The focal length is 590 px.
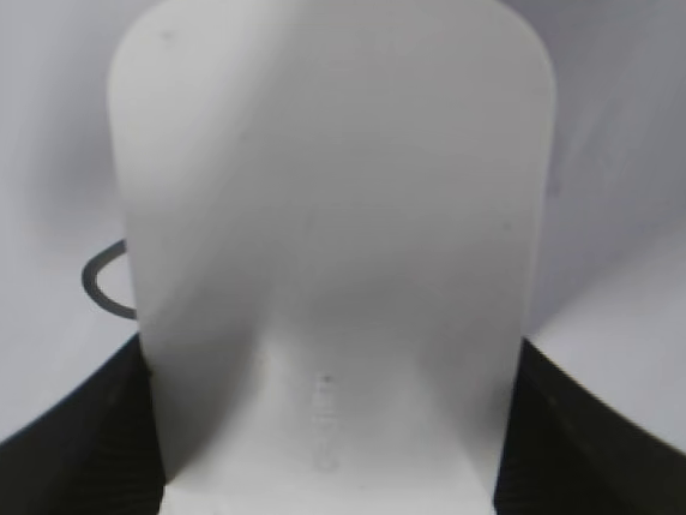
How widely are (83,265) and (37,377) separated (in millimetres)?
40

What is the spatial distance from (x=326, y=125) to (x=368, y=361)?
40 millimetres

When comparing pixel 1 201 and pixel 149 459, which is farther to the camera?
pixel 1 201

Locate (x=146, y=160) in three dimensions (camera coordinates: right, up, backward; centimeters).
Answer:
(-3.0, 1.5, -8.9)

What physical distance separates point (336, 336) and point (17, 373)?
0.319ft

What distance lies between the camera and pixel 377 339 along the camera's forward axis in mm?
99

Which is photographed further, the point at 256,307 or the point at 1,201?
the point at 1,201

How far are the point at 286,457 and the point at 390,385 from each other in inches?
0.96

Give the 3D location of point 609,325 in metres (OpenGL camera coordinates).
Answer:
(0.059, -0.015, -0.133)

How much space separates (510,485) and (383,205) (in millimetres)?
48

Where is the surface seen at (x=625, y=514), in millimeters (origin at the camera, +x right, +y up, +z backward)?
(29, -26, -63)

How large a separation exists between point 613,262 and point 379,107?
0.07 meters

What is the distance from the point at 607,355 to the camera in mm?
137

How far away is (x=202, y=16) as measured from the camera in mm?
82

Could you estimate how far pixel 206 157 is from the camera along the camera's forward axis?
0.290 feet

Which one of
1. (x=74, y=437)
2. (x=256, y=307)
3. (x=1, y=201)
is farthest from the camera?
(x=1, y=201)

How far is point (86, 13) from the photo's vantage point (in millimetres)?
103

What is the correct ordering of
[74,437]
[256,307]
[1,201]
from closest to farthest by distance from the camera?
1. [74,437]
2. [256,307]
3. [1,201]

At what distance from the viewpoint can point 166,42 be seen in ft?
0.27

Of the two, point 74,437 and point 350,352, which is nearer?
point 74,437

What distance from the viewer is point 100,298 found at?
0.14 m

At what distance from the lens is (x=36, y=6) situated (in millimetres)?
102

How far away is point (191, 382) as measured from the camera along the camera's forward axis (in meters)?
0.10
